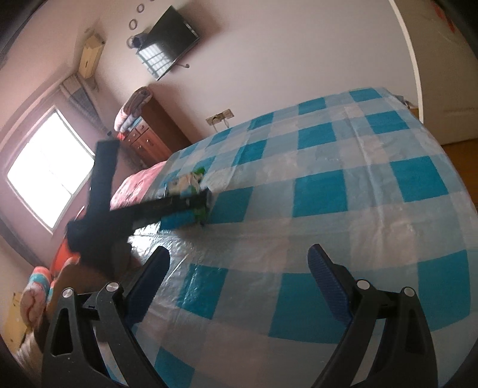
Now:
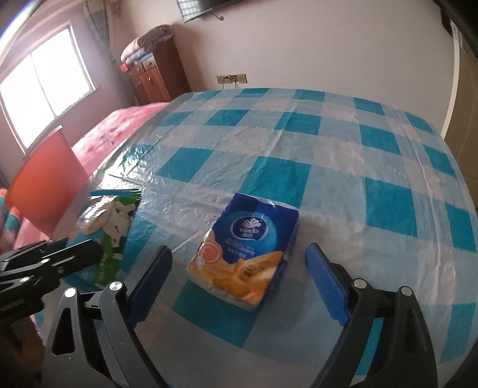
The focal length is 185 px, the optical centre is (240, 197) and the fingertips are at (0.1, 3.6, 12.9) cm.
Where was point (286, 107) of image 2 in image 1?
[241, 142]
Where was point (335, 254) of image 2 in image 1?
[267, 246]
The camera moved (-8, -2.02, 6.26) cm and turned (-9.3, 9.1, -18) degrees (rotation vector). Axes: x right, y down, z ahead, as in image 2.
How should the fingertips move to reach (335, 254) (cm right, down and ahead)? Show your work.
Same point in image 1: (267, 246)
Lens distortion: too large to triangulate
Estimated depth ≈ 11.2 cm
Right of the camera ≈ 6.6 cm
Down from the camera ≈ 4.0 cm
Offset = (right, down, depth) - fingertips = (6.6, 4.0, 11.2) - (0.1, 3.6, 12.9) = (6.5, 0.4, -1.7) cm
Between the fingers? no
